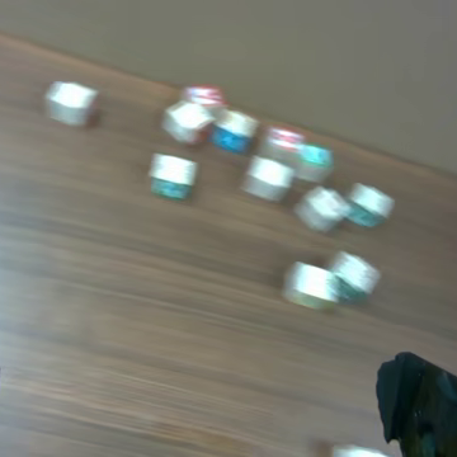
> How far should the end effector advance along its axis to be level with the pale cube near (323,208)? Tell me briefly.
33.2 centimeters more.
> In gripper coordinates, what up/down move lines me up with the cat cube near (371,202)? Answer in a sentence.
Shift 10.1 centimeters down.
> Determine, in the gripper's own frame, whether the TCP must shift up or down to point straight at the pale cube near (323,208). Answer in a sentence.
The gripper should go down.
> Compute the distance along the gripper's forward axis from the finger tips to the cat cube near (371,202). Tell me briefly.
35.1 centimeters from the fingertips.
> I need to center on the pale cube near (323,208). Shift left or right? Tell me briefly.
Right for the pale cube near (323,208).
